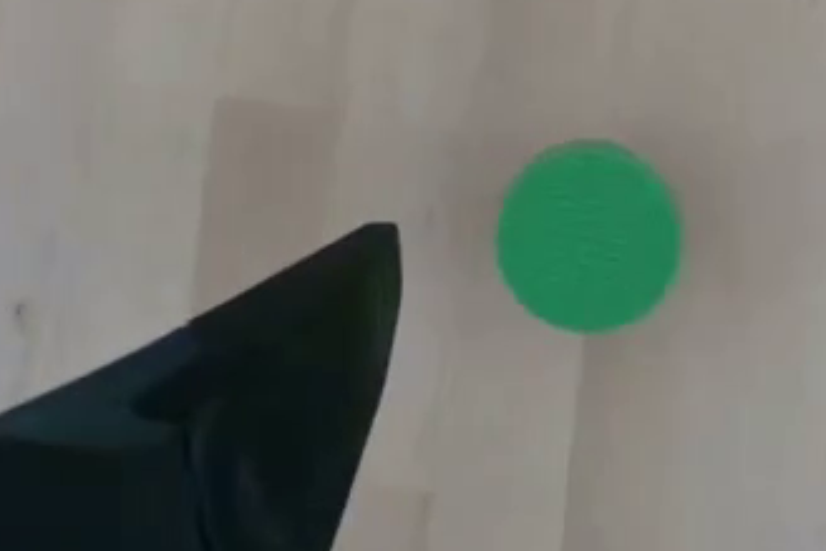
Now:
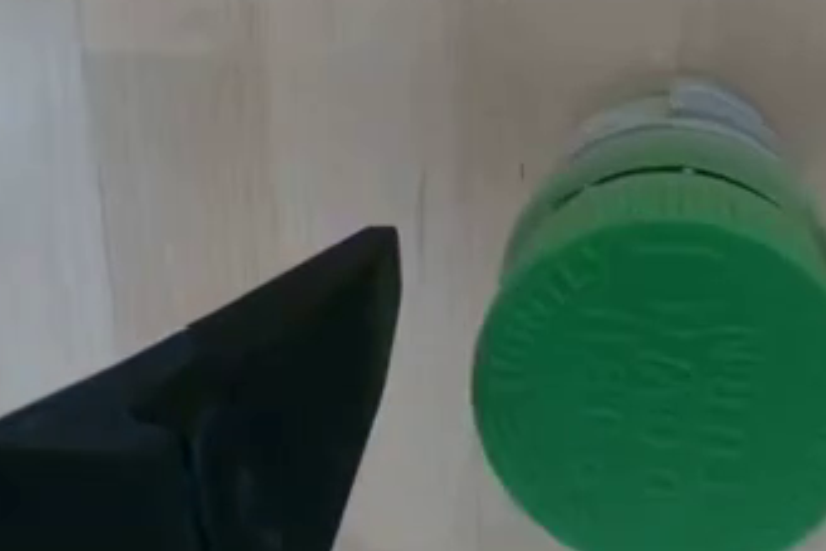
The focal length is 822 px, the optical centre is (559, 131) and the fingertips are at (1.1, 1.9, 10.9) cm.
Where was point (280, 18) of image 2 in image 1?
[354, 90]
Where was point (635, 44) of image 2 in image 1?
[573, 124]
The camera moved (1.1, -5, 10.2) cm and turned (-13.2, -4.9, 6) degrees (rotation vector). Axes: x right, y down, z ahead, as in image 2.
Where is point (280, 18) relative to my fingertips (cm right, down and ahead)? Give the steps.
Same point in image 1: (354, 90)
Lens distortion: small
Without the rotation = (354, 90) rotated by (13.2, 4.9, -6) degrees = (408, -84)
Parallax in x = 408 − 280 = 128 px
Pixels from centre = 408 − 559 = -151 px
Depth = (focal length × move right − pixels from centre × move ahead) ÷ parallax = (822 × 1.1 − (-151) × 10.2) ÷ 128 = (904.2 − (-1540.2)) ÷ 128 = 2444.4 ÷ 128 = 19.1 cm
Right of the camera = (x − centre x) × depth ÷ focal length = (280 − 559) × 19.1 ÷ 822 = -6.5 cm
Down from the camera = (y − centre y) × depth ÷ focal length = (18 − 131) × 19.1 ÷ 822 = -2.6 cm
Offset = (right, down, depth) − fingertips = (-6.5, -2.6, 19.1) − (1.1, 1.9, 10.9) = (-7.6, -4.5, 8.2) cm
Between the fingers? no
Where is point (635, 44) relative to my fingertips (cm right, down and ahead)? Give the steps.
Same point in image 1: (573, 124)
Lens distortion: small
Without the rotation = (573, 124) rotated by (13.2, 4.9, -6) degrees = (634, -75)
Parallax in y = -75 − 44 = -119 px
Pixels from centre = -75 − 131 = -206 px
Depth = (focal length × move down − pixels from centre × move ahead) ÷ parallax = (822 × (-5) − (-206) × 10.2) ÷ (-119) = (-4110 − (-2101.2)) ÷ (-119) = -2008.8 ÷ (-119) = 16.9 cm
Right of the camera = (x − centre x) × depth ÷ focal length = (635 − 559) × 16.9 ÷ 822 = 1.6 cm
Down from the camera = (y − centre y) × depth ÷ focal length = (44 − 131) × 16.9 ÷ 822 = -1.8 cm
Offset = (right, down, depth) − fingertips = (1.6, -1.8, 16.9) − (1.1, 1.9, 10.9) = (0.5, -3.7, 6.0) cm
Between the fingers? no
